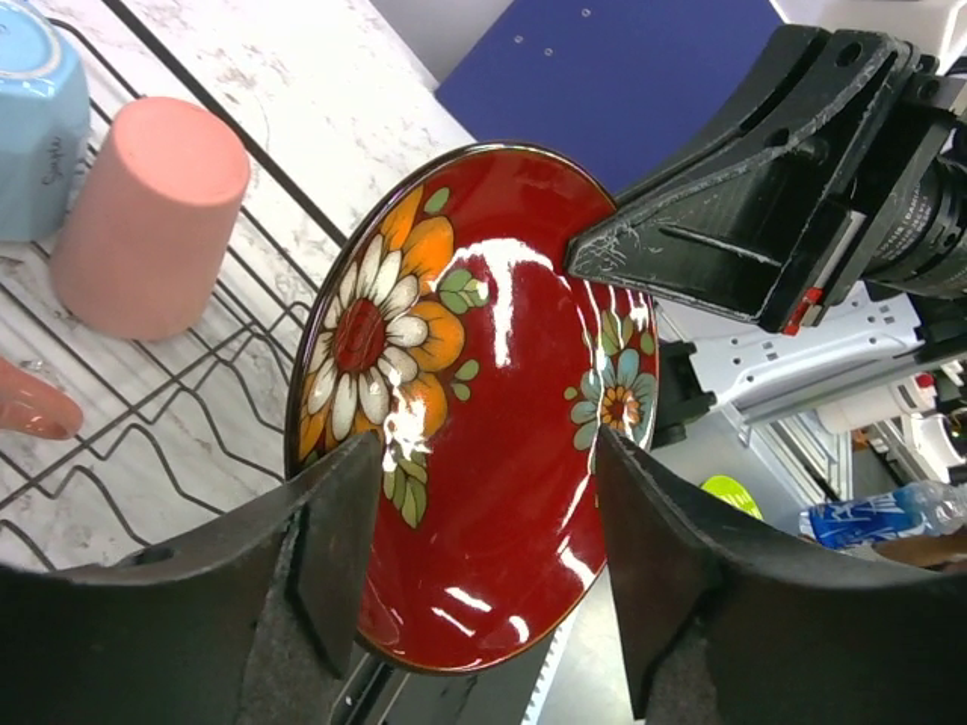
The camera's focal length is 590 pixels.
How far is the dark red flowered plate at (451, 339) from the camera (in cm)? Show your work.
Real span ≈ 14.7 cm
Opposite edges: (380, 651), (559, 158)
Apparent span = √((559 - 380)² + (651 - 158)²) = 524 px
Distance from the camera = focal length · real span / apparent span = 590 · 14.7 / 524 = 16.6 cm
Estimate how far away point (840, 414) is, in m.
1.013
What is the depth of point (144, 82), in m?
0.452
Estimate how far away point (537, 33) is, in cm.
61.7
